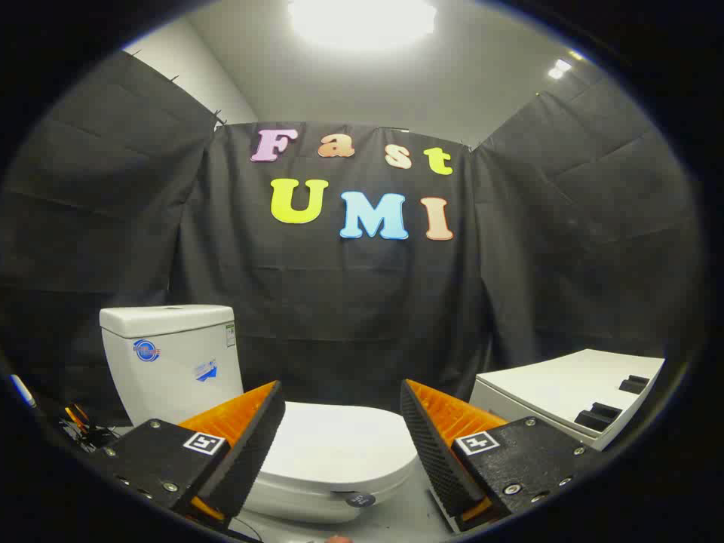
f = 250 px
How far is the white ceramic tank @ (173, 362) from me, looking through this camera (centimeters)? About 32.8 centimeters
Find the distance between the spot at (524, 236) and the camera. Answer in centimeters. About 92.9 centimeters
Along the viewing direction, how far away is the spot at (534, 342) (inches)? About 30.7 inches
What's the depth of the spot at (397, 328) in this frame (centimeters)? About 111.9 centimeters
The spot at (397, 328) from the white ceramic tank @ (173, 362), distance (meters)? About 0.949 meters
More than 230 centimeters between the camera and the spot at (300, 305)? No
